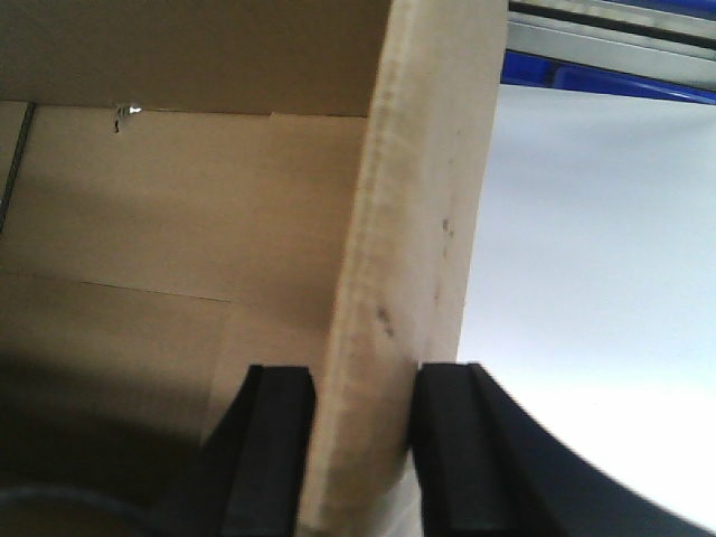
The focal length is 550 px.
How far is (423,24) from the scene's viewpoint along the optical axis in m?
0.099

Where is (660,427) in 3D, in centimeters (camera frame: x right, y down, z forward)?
(23.2, 13.9, 44.1)

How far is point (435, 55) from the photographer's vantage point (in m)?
0.103

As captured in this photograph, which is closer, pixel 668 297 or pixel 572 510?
pixel 572 510

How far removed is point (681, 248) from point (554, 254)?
105 mm

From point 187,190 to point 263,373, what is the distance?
0.957ft

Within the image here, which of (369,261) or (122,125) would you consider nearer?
(369,261)

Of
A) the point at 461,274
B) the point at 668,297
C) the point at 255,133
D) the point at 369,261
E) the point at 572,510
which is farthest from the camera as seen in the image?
the point at 668,297

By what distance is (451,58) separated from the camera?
0.116 m

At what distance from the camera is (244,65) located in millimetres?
310

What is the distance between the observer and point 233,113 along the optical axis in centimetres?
38.0

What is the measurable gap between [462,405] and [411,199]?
0.036 m

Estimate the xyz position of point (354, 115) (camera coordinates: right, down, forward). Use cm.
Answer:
(-0.5, -8.5, 35.8)

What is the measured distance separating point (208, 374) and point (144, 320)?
0.057m

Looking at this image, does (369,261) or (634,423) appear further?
(634,423)

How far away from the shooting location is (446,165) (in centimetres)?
12.7

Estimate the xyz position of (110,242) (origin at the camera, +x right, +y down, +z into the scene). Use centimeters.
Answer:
(-16.9, -0.5, 38.0)

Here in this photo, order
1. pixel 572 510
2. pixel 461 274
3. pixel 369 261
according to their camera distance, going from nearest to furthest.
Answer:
1. pixel 572 510
2. pixel 369 261
3. pixel 461 274

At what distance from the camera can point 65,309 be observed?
37.6cm

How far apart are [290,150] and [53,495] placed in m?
0.248

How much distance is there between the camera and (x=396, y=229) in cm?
9.1

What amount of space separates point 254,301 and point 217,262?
0.036 meters

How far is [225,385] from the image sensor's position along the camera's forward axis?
1.114 ft
